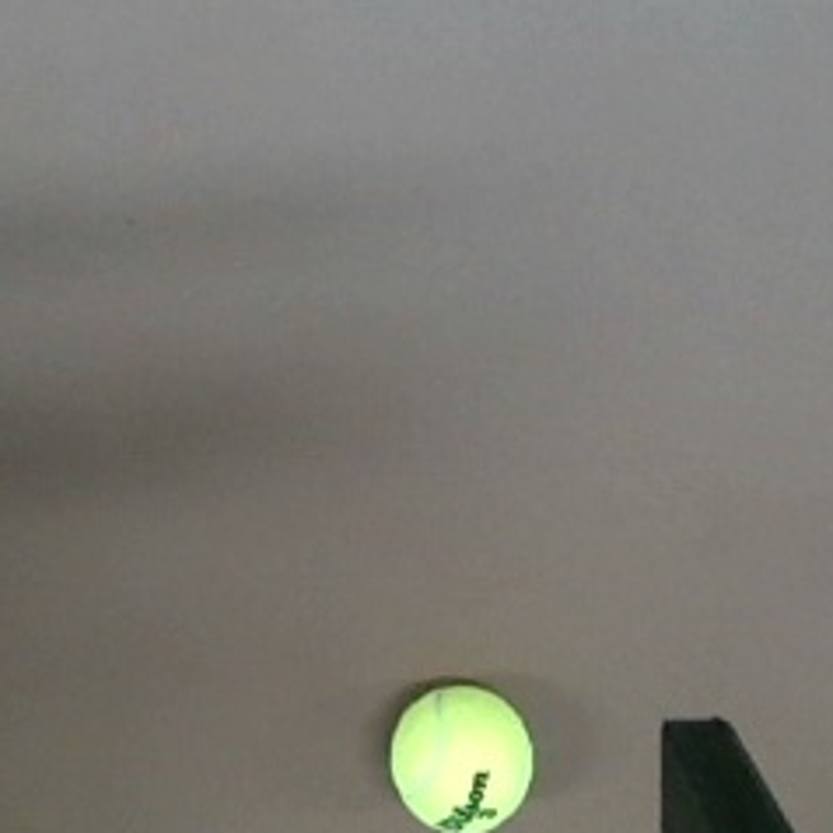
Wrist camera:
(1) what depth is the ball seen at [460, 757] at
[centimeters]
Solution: 63.9 cm
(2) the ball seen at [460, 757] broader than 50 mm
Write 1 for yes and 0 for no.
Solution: 1
